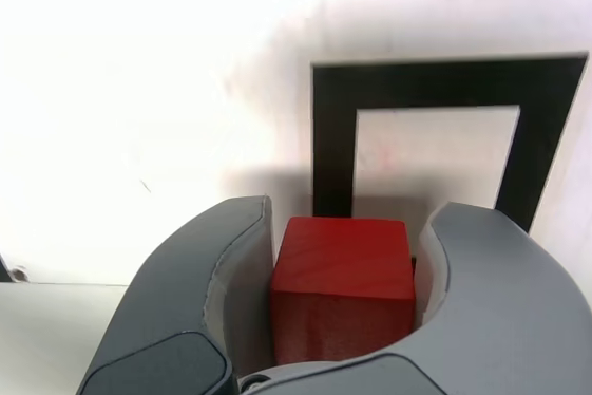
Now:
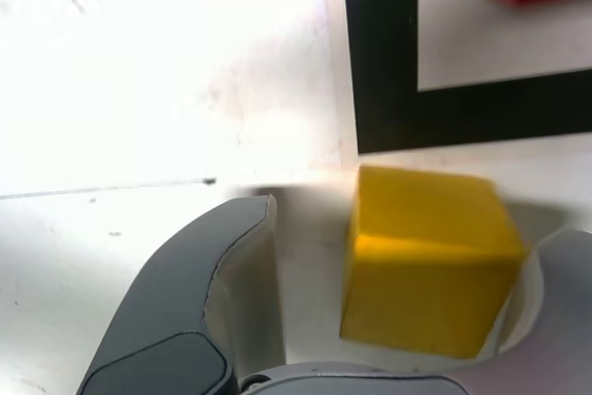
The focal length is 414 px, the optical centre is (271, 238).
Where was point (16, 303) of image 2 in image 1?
[36, 354]
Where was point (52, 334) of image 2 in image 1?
[62, 378]
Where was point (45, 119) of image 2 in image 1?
[100, 240]
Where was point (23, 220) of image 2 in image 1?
[63, 298]
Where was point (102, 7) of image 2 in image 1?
[158, 188]
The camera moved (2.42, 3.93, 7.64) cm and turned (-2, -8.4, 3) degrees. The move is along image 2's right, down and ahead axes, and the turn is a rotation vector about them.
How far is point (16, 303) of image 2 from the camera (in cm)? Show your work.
Same point in image 1: (36, 354)
Lens distortion: small
Corrected for the turn = (36, 354) rotated by (2, 8.4, -3) degrees = (118, 341)
Disparity in x = 118 - 16 = 102 px
Pixels from centre = 118 - 271 = -153 px
Depth = (focal length · move right - pixels from centre · move ahead) / disparity = (414 · 2.42 - (-153) · 7.64) / 102 = (1001.88 - (-1168.92)) / 102 = 2170.8 / 102 = 21.3 cm
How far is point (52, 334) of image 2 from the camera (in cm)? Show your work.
Same point in image 1: (62, 378)
Lens distortion: small
Corrected for the turn = (62, 378) rotated by (2, 8.4, -3) degrees = (142, 363)
Disparity in x = 142 - 52 = 90 px
Pixels from centre = 142 - 271 = -129 px
Depth = (focal length · move right - pixels from centre · move ahead) / disparity = (414 · 2.42 - (-129) · 7.64) / 90 = (1001.88 - (-985.56)) / 90 = 1987.44 / 90 = 22.1 cm
